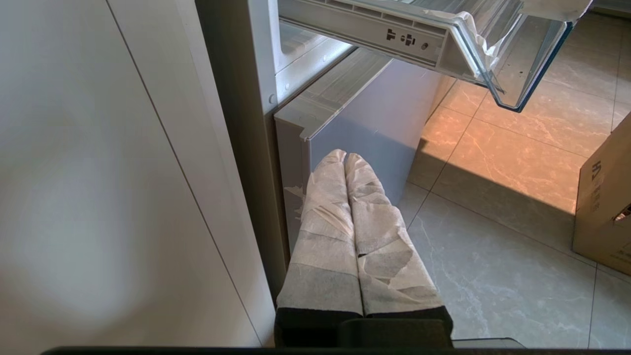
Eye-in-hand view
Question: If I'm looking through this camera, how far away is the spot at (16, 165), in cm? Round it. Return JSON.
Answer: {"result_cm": 17}

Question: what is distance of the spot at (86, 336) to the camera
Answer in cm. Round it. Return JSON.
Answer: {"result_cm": 24}

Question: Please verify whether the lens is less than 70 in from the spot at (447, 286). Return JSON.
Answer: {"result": true}

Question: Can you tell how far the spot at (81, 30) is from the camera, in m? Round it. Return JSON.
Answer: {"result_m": 0.17}

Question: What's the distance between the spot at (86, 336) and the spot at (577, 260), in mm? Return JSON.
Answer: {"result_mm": 1397}

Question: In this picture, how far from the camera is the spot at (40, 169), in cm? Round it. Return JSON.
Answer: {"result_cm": 18}

